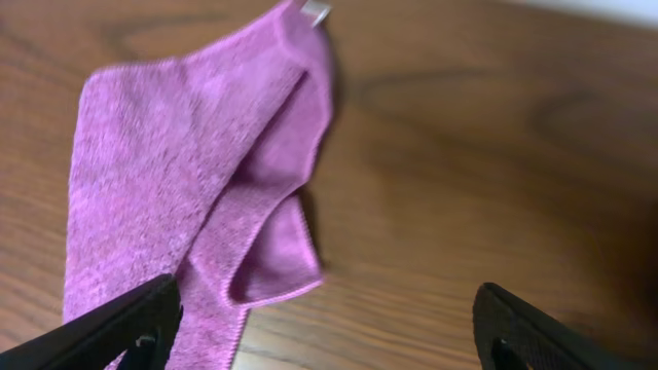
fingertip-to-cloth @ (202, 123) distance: 0.178 m
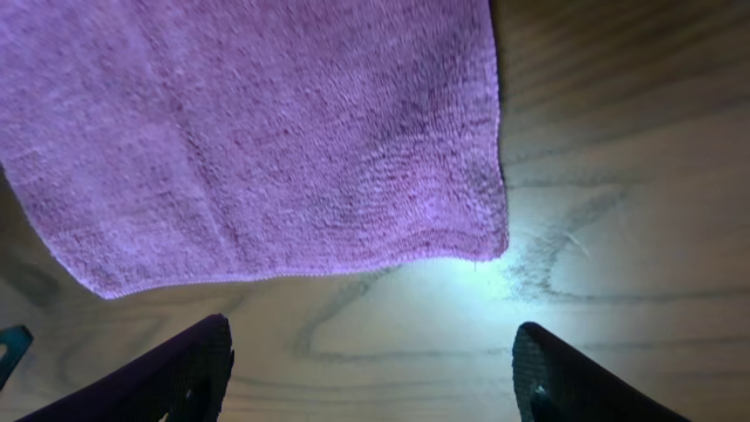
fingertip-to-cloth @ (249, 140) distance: 0.120 m
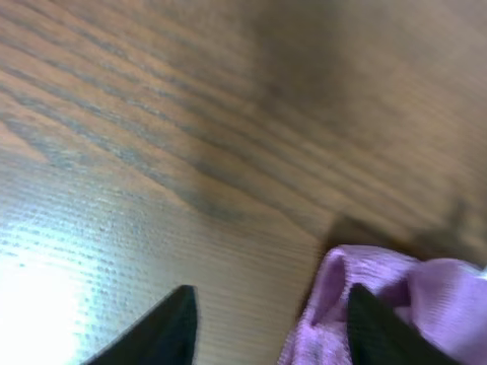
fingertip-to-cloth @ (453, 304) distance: 0.139 m
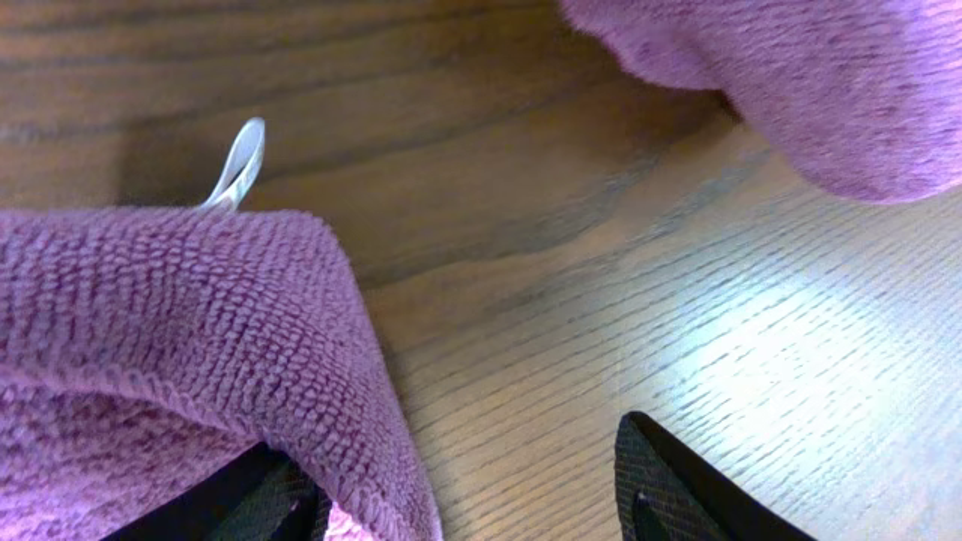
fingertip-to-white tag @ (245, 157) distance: 0.078 m
